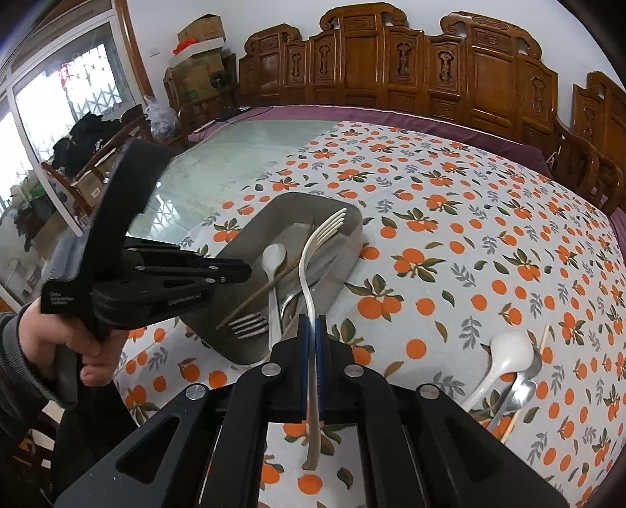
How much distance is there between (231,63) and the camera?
1.410 metres

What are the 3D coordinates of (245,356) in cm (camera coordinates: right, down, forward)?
(-6.8, 9.6, 22.8)

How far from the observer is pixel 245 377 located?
7.4 cm

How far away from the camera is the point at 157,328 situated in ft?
0.868

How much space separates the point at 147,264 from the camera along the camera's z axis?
169 millimetres

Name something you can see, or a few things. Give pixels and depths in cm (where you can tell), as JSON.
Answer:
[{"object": "fork", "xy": [303, 270]}, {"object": "white cloth", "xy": [450, 242], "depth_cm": 27.9}, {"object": "pale green glass tabletop", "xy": [241, 156]}]

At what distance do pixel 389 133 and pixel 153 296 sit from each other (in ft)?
2.042

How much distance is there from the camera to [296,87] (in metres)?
1.275

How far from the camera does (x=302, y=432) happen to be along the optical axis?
17.2 centimetres

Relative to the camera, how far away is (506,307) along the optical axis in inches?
8.12

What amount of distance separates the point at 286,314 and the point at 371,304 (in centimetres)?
9.0

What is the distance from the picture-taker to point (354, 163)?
17.46 inches

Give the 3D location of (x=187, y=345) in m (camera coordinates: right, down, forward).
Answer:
(-0.146, 0.096, 0.245)

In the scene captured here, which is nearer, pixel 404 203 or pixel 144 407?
pixel 144 407

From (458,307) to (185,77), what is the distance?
84.35 inches

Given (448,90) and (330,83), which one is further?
(330,83)

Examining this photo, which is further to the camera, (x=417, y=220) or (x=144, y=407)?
(x=417, y=220)

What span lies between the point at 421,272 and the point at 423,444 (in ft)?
0.767
